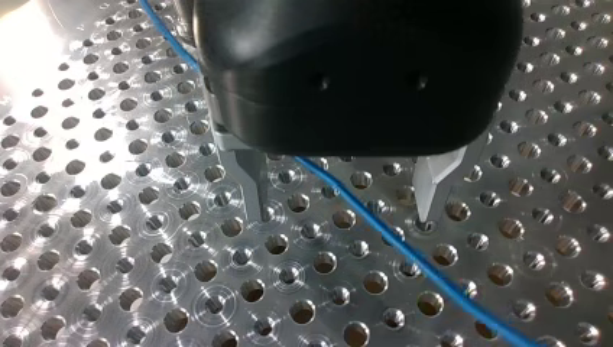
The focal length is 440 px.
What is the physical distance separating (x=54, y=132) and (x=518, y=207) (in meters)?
0.210

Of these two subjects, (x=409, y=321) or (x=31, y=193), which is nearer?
(x=409, y=321)

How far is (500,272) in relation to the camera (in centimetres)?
16.2

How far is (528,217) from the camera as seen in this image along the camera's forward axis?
0.172 meters

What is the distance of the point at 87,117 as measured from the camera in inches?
8.42

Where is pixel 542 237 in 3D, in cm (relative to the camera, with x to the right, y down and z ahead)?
(8.8, 1.9, 16.7)

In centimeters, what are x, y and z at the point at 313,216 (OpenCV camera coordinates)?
(0.1, 1.2, 17.7)

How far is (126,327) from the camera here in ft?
0.517

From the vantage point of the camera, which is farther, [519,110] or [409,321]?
[519,110]

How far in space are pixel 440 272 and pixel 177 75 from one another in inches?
6.27

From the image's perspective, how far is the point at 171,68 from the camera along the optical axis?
9.00 inches

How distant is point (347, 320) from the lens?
0.154 meters

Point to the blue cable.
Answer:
(376, 223)

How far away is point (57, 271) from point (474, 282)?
158 mm

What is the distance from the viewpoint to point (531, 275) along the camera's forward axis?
159 millimetres

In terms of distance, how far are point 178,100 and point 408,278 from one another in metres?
0.138

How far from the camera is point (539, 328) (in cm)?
14.9

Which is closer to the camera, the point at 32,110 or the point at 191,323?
the point at 191,323
